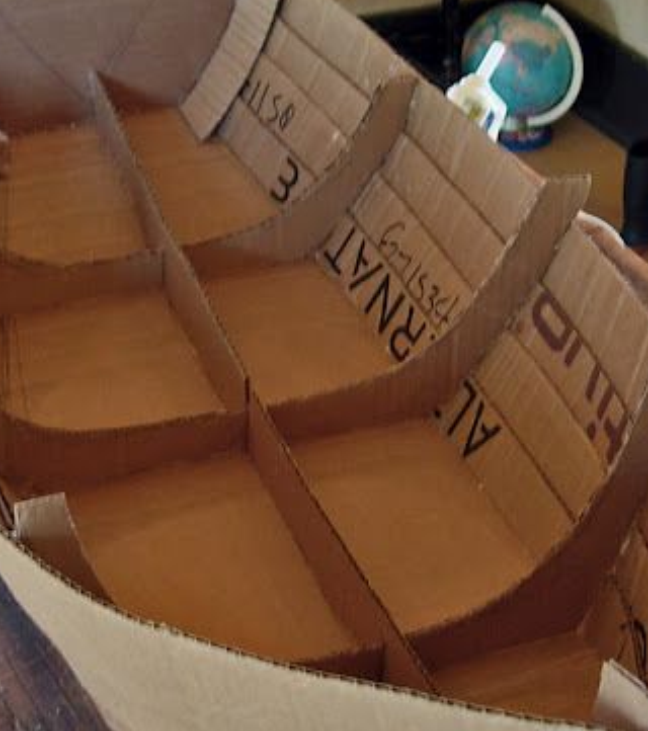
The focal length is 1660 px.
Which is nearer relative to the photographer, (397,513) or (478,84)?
(397,513)

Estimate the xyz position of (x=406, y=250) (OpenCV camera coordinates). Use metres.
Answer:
(0.09, -0.12, 1.80)

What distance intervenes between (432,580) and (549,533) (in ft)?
0.37

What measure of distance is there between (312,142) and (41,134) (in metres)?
0.50

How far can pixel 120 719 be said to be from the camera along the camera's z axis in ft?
3.65

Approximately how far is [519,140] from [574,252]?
2612 mm

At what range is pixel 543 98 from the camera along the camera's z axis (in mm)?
3935

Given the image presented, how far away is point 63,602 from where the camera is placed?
1.02 meters

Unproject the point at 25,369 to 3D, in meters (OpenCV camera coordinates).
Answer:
(-0.32, 0.00, 1.75)

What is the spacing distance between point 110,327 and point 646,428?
2.48ft

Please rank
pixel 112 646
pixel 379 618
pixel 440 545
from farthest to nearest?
pixel 440 545
pixel 379 618
pixel 112 646

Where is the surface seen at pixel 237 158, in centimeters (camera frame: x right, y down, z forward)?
(-12, -28, 226)

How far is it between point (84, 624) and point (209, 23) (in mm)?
1499

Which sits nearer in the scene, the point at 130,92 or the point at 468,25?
the point at 130,92

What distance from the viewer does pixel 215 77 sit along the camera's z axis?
235 centimetres

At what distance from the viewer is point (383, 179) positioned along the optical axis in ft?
6.21

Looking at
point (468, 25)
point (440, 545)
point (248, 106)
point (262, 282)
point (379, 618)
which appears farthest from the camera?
point (468, 25)

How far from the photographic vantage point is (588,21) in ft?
13.5

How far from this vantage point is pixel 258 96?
2248 mm

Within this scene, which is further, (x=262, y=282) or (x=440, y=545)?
(x=262, y=282)

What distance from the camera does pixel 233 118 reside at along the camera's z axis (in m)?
2.30

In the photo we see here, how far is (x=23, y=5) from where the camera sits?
7.63 ft

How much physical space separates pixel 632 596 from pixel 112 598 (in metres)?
0.42
